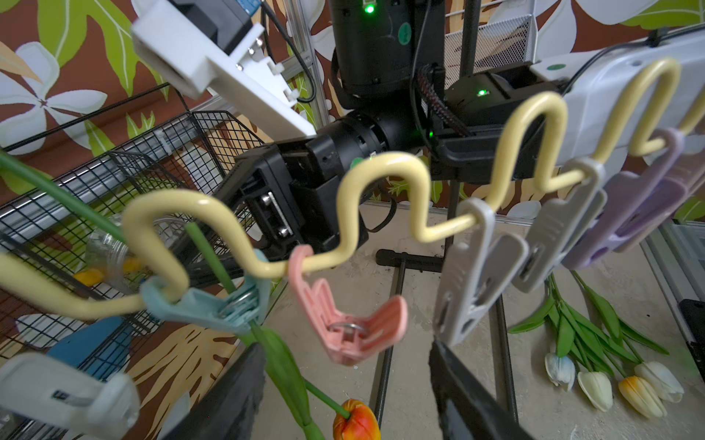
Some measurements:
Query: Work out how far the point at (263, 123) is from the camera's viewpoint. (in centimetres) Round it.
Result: 15
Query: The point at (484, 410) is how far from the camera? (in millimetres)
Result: 63
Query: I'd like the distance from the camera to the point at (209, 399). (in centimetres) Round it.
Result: 7
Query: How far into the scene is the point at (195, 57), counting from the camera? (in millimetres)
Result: 112
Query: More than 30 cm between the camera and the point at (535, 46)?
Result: Yes
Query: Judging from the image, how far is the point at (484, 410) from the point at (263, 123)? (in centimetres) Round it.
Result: 16
